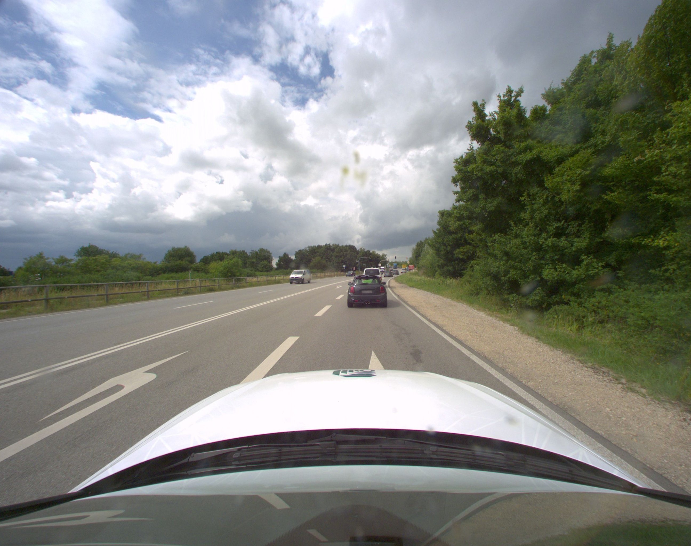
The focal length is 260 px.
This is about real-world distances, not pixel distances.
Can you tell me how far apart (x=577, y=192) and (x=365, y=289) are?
24.1ft

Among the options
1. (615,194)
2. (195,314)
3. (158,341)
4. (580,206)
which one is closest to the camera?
(158,341)

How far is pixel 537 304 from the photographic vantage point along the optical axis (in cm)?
931

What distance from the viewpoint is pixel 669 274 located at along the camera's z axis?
602cm

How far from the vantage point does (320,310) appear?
10439 mm

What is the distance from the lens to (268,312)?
1016cm

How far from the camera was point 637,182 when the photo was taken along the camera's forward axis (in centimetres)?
620

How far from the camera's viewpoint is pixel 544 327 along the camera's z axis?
7.09 m

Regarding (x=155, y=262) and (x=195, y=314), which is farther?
(x=155, y=262)

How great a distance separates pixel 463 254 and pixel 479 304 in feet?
51.2

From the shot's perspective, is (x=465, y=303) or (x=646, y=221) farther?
(x=465, y=303)

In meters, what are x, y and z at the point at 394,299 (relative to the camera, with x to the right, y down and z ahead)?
(2.44, 1.53, 14.39)

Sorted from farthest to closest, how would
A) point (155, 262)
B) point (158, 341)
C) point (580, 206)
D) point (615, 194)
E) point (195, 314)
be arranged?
point (155, 262)
point (195, 314)
point (580, 206)
point (615, 194)
point (158, 341)

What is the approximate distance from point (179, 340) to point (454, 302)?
1291cm

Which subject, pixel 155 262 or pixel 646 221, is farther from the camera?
pixel 155 262

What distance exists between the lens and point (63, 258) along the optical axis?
106 ft

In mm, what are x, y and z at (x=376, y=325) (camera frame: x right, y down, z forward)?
(730, 1527, 7380)

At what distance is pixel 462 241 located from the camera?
27.8 meters

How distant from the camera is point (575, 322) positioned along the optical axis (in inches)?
304

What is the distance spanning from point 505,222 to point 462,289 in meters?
7.25

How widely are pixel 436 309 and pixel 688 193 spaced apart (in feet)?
23.7

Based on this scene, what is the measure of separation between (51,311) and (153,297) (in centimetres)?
698

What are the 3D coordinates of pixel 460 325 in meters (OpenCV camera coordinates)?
(3.23, 1.56, 7.60)
